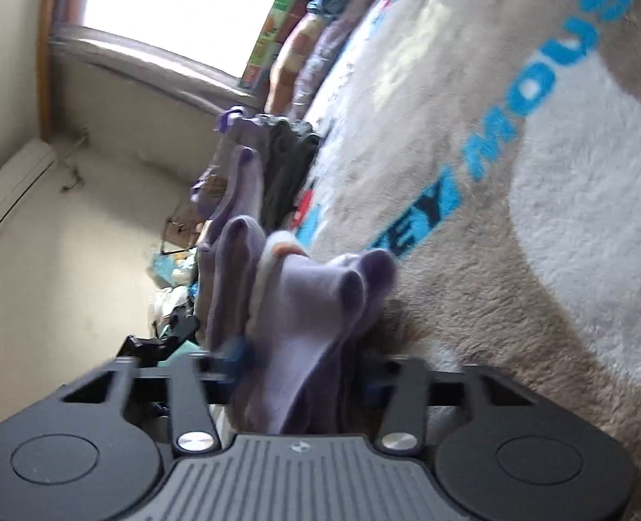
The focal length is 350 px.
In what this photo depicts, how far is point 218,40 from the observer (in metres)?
1.69

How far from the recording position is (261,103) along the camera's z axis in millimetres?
1849

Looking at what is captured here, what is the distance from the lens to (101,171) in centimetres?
219.9

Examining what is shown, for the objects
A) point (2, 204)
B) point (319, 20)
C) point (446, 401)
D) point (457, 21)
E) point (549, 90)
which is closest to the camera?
point (446, 401)

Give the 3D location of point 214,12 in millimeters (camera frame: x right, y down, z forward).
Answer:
(-588, -1437, 1563)

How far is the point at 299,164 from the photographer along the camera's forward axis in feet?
2.17

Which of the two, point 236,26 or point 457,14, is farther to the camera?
point 236,26

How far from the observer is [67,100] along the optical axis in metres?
1.92

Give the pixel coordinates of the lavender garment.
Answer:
(302, 317)

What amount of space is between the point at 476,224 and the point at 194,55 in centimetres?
220.7

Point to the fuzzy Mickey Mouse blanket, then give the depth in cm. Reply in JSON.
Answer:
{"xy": [534, 233], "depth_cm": 10.5}

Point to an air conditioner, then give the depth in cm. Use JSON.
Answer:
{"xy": [9, 191], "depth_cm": 160.9}

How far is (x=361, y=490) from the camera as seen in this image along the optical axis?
0.148 ft

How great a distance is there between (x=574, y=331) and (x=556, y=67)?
112mm

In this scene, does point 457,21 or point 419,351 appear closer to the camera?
point 419,351

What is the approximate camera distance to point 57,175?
6.540 ft

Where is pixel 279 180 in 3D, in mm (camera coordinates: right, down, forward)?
(-80, -160, 678)

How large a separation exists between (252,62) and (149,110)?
832mm

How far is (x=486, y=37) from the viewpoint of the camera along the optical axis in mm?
172

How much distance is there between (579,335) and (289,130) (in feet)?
2.10
